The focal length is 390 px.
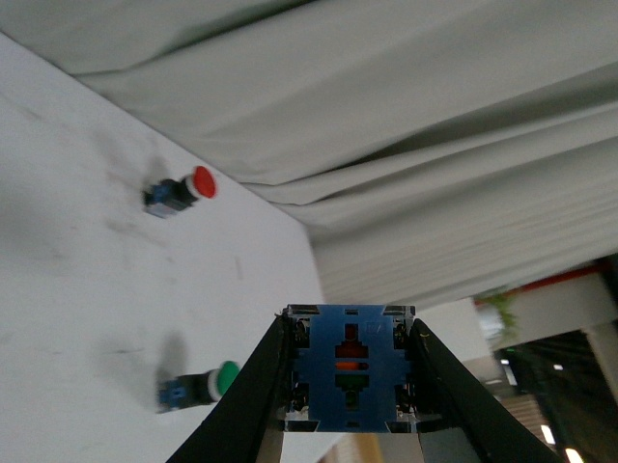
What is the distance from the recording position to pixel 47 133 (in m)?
0.339

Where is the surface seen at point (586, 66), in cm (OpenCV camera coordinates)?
(36.4, -22.5, 50.1)

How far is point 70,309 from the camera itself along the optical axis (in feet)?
1.005

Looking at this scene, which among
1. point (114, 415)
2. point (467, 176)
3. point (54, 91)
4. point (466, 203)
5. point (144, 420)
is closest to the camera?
point (114, 415)

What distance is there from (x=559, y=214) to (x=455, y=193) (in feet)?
0.997

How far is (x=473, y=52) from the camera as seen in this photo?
0.455 m

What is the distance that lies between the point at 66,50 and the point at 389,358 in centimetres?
40.7

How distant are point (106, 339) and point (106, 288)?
46mm

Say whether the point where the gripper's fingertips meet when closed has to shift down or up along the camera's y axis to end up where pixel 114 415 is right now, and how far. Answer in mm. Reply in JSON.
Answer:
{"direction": "down", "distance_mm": 124}

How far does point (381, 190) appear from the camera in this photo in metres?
0.753

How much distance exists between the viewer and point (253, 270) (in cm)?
65.6

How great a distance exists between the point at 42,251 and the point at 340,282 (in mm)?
838

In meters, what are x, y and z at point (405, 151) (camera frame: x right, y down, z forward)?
(0.163, -0.145, 0.653)

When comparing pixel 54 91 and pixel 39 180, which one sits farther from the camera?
pixel 54 91

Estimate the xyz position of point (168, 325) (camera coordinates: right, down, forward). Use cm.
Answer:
(-14.9, 9.4, 40.7)

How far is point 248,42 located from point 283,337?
0.363m

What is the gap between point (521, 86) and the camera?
52.1 centimetres

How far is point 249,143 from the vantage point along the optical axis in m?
0.559

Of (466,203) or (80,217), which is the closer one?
(80,217)

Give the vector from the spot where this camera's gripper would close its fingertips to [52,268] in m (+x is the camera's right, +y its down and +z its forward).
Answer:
(-0.212, 0.004, 0.200)

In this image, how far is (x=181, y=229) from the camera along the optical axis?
485mm

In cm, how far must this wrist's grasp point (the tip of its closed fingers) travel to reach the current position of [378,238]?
85.4

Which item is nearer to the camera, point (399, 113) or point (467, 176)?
point (399, 113)

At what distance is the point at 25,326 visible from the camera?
269 millimetres

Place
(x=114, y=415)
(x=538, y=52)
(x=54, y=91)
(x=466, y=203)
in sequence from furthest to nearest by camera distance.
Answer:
(x=466, y=203) > (x=538, y=52) > (x=54, y=91) > (x=114, y=415)

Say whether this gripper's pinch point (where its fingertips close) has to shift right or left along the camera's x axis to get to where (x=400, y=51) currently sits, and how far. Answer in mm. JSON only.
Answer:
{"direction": "right", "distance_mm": 94}

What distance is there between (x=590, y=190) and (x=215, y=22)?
2.925 feet
